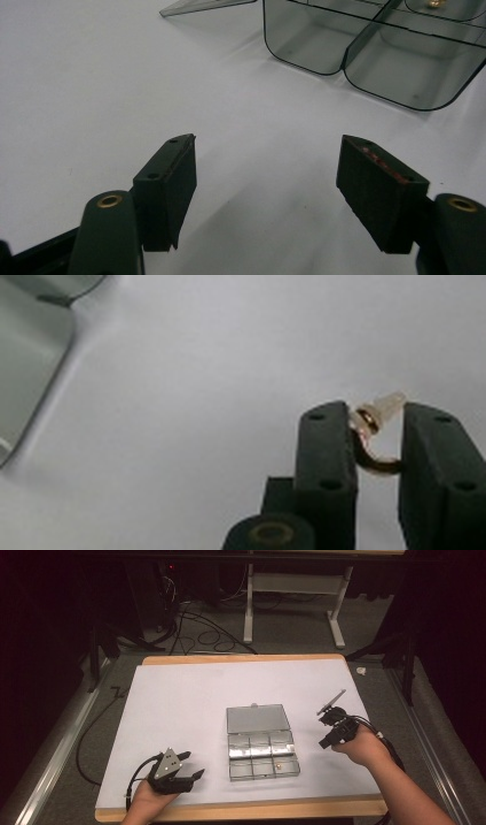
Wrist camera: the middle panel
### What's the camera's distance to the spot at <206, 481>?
6.1 inches

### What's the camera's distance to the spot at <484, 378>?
5.3 inches

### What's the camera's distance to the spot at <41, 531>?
6.6 inches

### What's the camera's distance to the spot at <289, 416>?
5.8 inches

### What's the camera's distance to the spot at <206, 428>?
6.0 inches

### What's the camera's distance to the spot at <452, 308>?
5.3 inches

